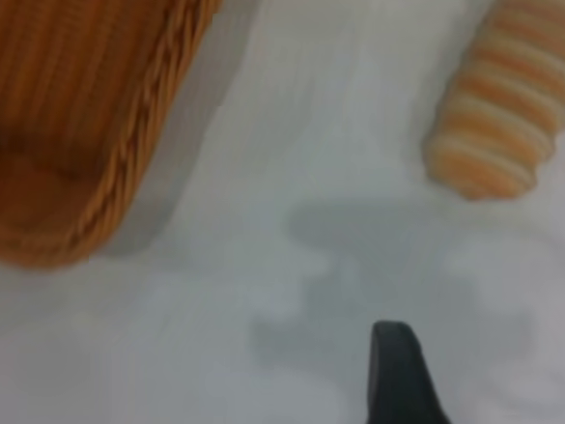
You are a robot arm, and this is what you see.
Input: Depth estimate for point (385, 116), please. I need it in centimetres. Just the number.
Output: 33.6
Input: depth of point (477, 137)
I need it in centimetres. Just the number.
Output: 30.1
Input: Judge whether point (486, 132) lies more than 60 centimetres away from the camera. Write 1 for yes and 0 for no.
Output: 0
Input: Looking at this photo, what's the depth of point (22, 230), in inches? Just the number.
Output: 9.6
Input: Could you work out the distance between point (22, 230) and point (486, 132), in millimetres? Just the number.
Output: 223
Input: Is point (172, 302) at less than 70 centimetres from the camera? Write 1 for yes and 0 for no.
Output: 1
